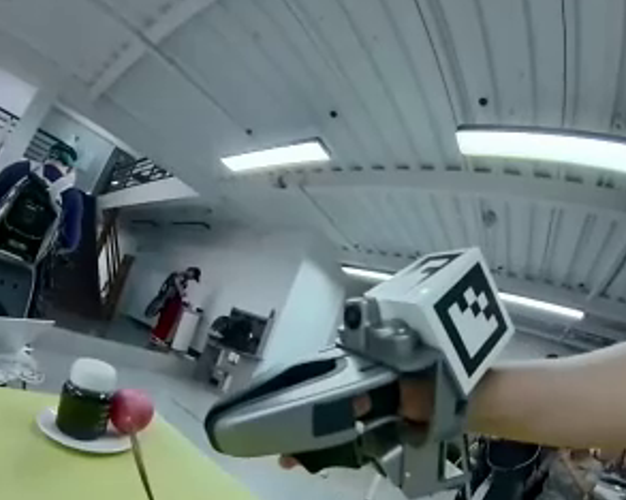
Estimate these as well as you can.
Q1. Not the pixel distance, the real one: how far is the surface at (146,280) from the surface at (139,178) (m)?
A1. 1.84

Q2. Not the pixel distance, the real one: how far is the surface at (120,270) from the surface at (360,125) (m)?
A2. 4.13

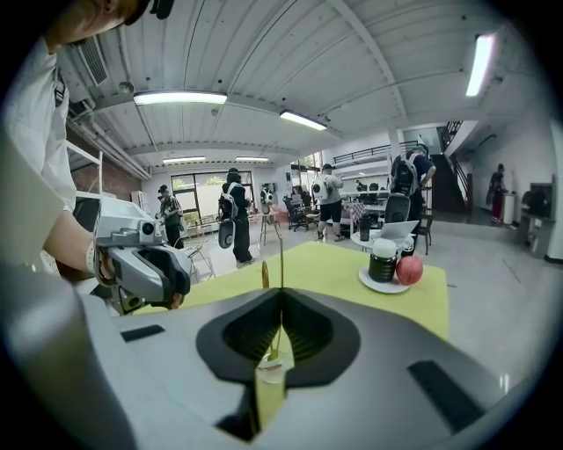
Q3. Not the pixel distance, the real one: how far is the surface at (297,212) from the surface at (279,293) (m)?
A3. 3.67

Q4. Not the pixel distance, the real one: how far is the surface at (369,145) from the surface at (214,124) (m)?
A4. 4.12

